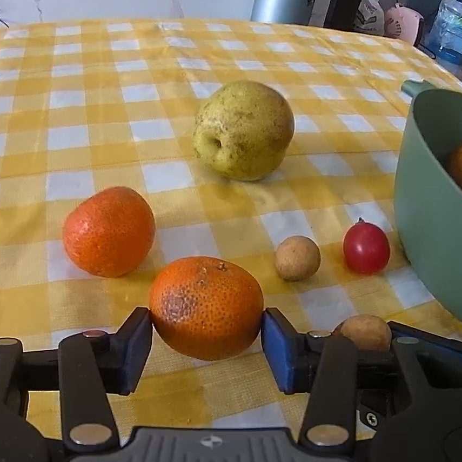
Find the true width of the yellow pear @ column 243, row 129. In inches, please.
2.3 in.
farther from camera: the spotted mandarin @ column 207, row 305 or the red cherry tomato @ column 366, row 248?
The red cherry tomato.
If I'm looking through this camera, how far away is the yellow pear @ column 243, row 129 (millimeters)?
221 mm.
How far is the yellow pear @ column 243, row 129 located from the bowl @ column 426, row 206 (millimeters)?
108 mm.
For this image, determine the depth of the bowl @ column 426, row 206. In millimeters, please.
186 mm.
